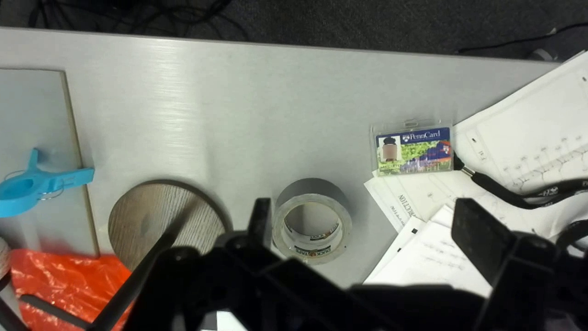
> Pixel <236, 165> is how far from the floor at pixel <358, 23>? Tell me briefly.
About 90.3 centimeters.
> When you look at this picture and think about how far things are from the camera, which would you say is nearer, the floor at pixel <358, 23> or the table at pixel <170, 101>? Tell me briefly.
The table is the nearer one.
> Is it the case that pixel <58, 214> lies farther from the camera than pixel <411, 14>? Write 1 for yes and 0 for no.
0
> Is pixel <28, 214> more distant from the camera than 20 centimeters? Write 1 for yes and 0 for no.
1
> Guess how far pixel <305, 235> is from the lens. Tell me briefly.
It's roughly 48.6 centimeters from the lens.
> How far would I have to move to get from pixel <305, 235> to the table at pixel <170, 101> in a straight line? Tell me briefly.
Looks like 25.8 centimeters.
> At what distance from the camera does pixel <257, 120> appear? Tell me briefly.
It's 42.8 centimeters away.
